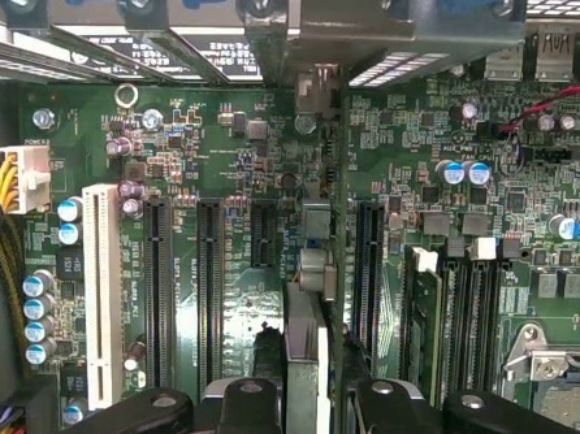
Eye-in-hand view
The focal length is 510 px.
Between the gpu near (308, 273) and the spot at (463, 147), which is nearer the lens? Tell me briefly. The gpu near (308, 273), it seems.
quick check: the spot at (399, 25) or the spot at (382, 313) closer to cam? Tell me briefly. The spot at (399, 25) is in front.
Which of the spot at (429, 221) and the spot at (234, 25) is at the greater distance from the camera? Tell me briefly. That would be the spot at (429, 221).
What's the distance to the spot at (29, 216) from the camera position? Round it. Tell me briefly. About 8 in from the camera.
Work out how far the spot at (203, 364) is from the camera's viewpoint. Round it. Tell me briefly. Around 8 in.
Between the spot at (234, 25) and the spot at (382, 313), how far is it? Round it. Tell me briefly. Roughly 6 in in a straight line.
